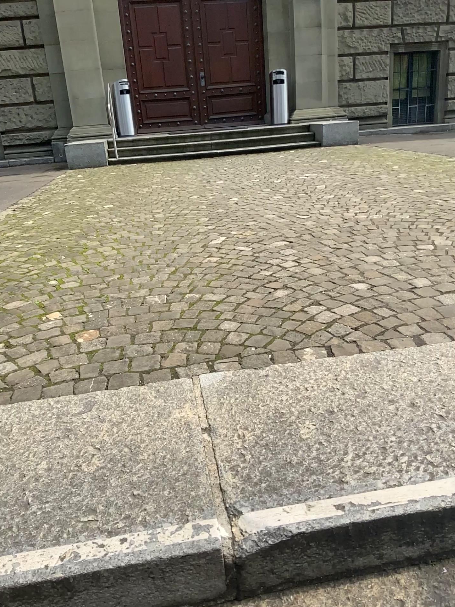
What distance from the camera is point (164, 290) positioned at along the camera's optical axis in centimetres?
245

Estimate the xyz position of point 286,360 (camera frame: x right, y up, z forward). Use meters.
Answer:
(0.20, -0.19, 1.71)

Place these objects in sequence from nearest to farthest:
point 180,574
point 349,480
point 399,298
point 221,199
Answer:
point 180,574, point 349,480, point 399,298, point 221,199

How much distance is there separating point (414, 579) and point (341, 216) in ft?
9.02

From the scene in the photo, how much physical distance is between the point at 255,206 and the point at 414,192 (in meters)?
1.28

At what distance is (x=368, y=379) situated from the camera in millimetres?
1528

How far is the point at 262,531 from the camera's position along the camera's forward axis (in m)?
1.06

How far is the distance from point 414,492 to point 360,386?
0.42 m

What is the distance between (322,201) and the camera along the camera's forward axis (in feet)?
13.2

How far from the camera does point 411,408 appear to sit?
137cm

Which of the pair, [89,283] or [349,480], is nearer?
[349,480]

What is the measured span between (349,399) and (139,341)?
0.86m

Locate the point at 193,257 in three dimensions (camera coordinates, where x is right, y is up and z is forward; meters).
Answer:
(-0.20, 0.27, 2.93)

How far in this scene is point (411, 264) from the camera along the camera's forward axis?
249cm

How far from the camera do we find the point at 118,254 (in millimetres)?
3115

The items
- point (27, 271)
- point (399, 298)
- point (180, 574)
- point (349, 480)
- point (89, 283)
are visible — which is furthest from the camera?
point (27, 271)

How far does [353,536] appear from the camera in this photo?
1083 millimetres

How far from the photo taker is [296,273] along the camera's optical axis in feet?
8.26

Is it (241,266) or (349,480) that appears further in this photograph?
(241,266)

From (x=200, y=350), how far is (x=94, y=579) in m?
0.91

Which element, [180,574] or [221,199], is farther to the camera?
[221,199]

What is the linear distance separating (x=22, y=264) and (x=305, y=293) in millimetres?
1743

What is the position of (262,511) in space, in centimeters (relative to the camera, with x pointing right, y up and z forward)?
(8, -45, 112)
